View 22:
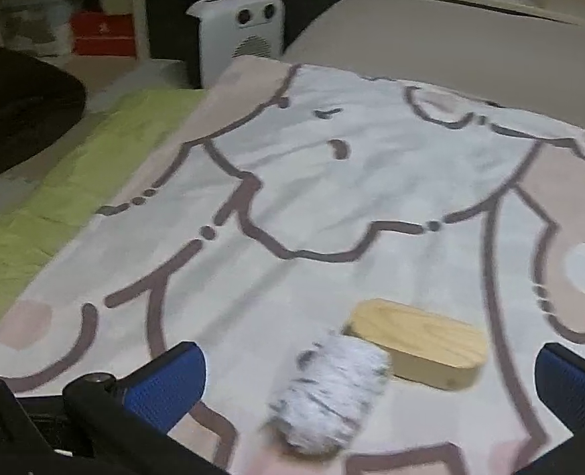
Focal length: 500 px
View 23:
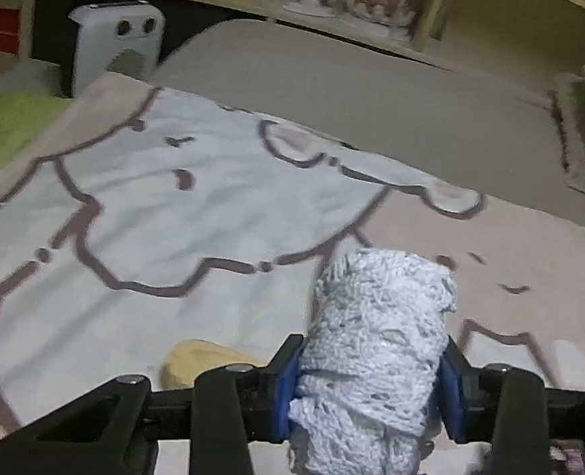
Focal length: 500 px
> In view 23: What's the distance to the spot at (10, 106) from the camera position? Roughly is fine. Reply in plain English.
Around 0.76 m.
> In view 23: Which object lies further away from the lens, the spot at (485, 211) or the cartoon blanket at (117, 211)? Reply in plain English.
My answer is the spot at (485, 211).
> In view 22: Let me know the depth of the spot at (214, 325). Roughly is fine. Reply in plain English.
Its depth is about 0.32 m.
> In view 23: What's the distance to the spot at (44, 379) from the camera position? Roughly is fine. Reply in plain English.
Roughly 0.28 m.
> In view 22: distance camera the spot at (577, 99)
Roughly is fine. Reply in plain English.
Somewhere near 0.65 m.
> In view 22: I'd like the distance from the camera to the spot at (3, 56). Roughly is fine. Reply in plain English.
The spot at (3, 56) sits about 0.93 m away.
